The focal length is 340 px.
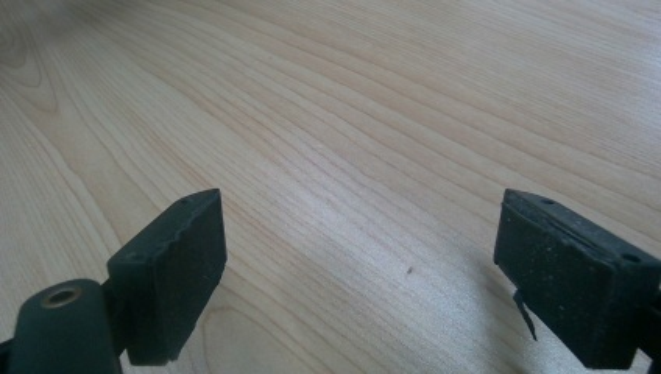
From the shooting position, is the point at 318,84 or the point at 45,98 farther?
the point at 45,98

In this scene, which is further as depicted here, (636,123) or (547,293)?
(636,123)

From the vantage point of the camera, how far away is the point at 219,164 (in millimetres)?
152

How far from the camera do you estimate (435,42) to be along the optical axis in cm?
17.7

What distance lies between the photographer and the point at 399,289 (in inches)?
4.27

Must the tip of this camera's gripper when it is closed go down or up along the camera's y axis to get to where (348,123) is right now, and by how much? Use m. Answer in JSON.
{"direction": "up", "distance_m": 0.035}

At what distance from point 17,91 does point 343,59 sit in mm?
212

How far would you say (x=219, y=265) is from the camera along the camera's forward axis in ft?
0.300

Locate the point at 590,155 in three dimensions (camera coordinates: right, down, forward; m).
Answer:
(0.097, -0.012, 0.125)

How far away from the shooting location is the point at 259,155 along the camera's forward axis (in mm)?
151

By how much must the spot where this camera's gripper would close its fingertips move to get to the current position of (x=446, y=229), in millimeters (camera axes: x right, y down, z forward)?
(32, 8, 5)

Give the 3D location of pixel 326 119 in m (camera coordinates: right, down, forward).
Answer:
(-0.002, -0.031, 0.157)

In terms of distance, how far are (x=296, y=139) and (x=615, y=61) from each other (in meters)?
0.146

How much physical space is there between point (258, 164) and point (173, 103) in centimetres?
7.3

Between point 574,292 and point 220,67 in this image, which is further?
point 220,67

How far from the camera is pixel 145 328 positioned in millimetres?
63

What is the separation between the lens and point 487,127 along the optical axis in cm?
14.0

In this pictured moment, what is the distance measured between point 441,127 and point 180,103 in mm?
135

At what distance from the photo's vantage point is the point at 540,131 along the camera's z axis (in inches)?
5.30

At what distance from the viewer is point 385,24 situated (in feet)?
0.638

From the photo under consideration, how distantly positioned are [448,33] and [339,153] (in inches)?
3.82

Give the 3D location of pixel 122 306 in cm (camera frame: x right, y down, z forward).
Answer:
(-3.8, 2.2, 6.1)

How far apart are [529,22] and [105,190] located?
0.225m

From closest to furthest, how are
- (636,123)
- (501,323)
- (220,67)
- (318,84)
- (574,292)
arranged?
(574,292) < (501,323) < (636,123) < (318,84) < (220,67)

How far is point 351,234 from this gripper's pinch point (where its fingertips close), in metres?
0.014

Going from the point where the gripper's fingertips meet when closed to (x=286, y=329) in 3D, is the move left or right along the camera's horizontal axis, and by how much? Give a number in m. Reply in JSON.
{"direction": "left", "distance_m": 0.023}

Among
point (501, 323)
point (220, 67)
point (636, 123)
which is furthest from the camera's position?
point (220, 67)
